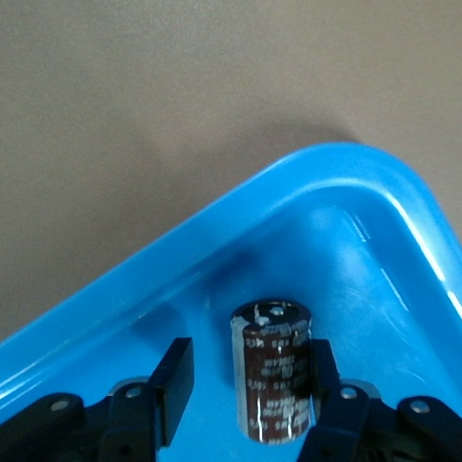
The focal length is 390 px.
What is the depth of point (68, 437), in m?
0.103
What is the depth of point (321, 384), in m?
0.126
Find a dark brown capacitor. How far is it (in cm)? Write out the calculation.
Pixel: (273, 372)
Edge pixels: (269, 300), (274, 444)
Span in pixels = sqrt((274 - 269)^2 + (444 - 300)^2) = 144 px
Real span ≈ 5.2 cm
Distance = focal length * real span / span in pixels = 390 * 5.2 / 144 = 14.1 cm
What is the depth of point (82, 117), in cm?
14.6
